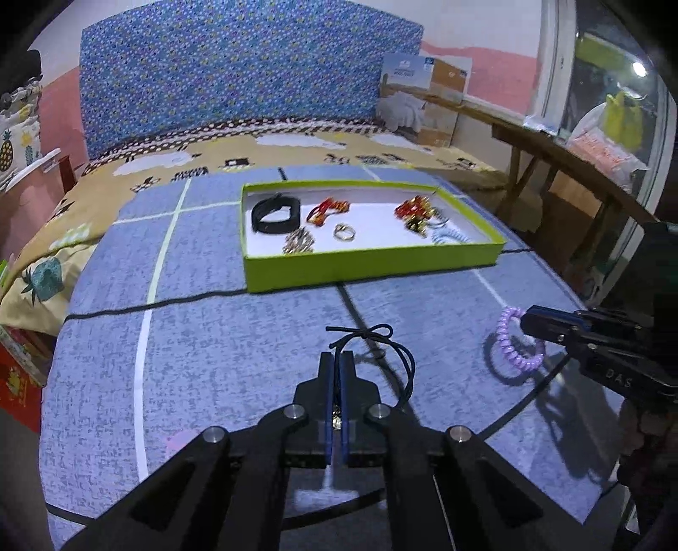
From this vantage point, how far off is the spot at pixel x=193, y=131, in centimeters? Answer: 95.3
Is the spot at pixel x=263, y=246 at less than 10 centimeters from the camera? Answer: No.
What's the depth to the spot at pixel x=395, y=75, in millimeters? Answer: 1047
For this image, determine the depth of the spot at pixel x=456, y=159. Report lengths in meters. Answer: 1.034
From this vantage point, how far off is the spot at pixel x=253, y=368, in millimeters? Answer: 149
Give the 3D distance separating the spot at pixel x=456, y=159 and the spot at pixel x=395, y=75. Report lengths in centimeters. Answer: 61.4
